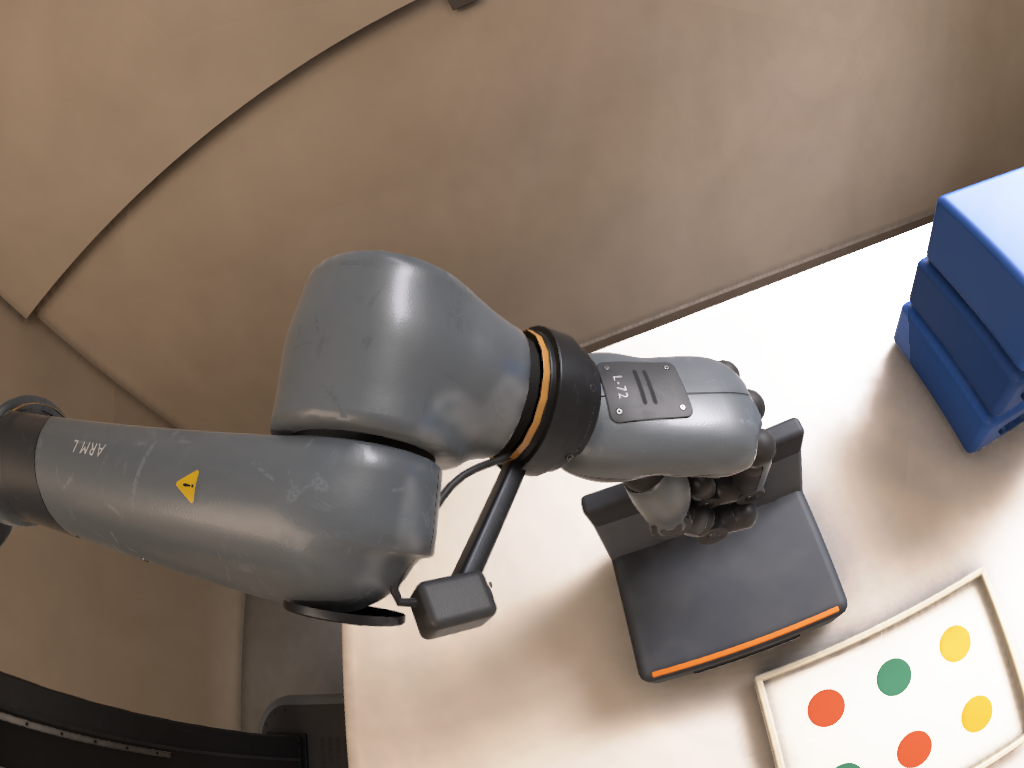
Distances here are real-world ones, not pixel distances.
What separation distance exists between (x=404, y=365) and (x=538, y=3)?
884 millimetres

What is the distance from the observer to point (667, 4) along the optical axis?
29.05 inches

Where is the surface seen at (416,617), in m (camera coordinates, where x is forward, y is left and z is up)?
(0.162, 0.033, -0.081)

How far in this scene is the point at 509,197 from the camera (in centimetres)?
104.3

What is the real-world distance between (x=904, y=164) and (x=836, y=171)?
0.881ft

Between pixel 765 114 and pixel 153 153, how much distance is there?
1.302 meters

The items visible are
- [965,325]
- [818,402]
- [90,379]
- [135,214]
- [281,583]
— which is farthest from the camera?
[90,379]

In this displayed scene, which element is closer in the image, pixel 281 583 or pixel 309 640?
pixel 281 583

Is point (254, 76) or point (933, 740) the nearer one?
point (933, 740)

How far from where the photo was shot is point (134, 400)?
4.264 ft

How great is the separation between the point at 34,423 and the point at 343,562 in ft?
0.650

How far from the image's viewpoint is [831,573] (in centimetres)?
27.3

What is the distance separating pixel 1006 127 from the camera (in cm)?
90.0

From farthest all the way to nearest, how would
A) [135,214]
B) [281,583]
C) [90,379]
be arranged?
1. [90,379]
2. [135,214]
3. [281,583]

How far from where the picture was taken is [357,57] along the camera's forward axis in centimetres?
75.9

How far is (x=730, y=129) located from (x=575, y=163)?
36.7cm

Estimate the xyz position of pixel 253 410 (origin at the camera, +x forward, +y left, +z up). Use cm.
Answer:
(143.9, 80.6, -8.3)

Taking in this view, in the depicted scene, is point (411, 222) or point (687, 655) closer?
point (687, 655)

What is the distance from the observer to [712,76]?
33.79 inches

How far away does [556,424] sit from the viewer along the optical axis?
0.632ft

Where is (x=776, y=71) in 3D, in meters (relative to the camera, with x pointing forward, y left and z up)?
(0.846, -0.571, 0.675)

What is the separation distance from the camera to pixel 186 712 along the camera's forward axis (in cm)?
101.8

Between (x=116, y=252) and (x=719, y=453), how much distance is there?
1.320 meters
